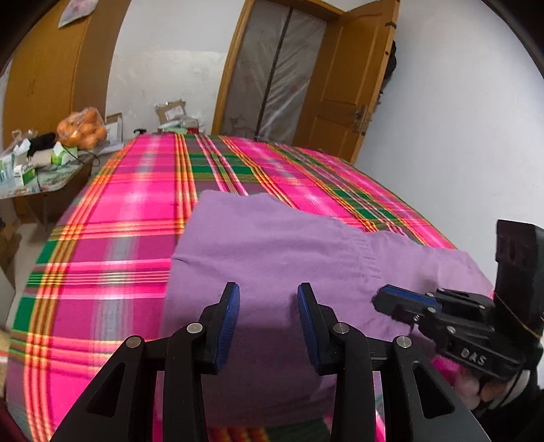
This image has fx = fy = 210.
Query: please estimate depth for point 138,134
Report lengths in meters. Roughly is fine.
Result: approximately 1.30 m
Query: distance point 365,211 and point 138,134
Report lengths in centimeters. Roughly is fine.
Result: approximately 173 cm
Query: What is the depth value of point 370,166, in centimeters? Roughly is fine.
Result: approximately 131 cm
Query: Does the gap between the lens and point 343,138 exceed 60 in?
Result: no
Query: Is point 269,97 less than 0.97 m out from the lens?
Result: no
